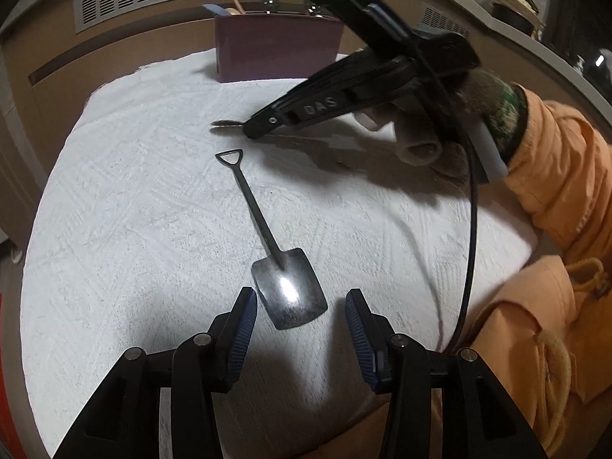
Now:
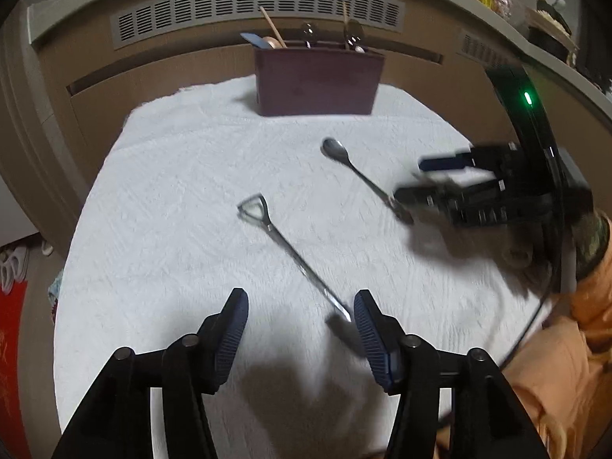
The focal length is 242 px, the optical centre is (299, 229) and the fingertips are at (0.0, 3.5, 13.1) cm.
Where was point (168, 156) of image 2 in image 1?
[129, 125]
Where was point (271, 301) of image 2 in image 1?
[242, 244]
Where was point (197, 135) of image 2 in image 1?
[158, 103]
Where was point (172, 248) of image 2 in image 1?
[134, 205]
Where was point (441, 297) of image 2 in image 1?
[421, 233]
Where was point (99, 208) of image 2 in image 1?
[60, 182]
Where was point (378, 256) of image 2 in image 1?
[349, 195]
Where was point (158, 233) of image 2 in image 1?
[119, 194]
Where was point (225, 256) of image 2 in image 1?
[190, 204]
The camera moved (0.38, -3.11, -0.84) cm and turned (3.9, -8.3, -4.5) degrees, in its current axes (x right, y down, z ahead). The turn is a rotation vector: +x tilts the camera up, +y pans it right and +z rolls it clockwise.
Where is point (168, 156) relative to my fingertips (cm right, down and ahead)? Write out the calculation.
Same point in image 1: (129, 125)
Lens distortion: too large to triangulate
Depth ≈ 25.2 cm
Right of the camera ≈ -15.8 cm
Down from the camera ≈ -8.9 cm
From the fingertips = (right, down, depth) - fingertips = (-15.8, -8.9, 25.2) - (0.0, 3.5, 13.1) = (-15.8, -12.4, 12.1) cm
Between the fingers? no
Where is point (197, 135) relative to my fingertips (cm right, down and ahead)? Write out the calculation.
Same point in image 1: (158, 103)
Lens distortion: too large to triangulate
Depth ≈ 28.1 cm
Right of the camera ≈ -13.5 cm
Down from the camera ≈ -12.4 cm
From the fingertips = (right, down, depth) - fingertips = (-13.5, -12.4, 28.1) - (0.0, 3.5, 13.1) = (-13.5, -15.9, 15.0) cm
Between the fingers? no
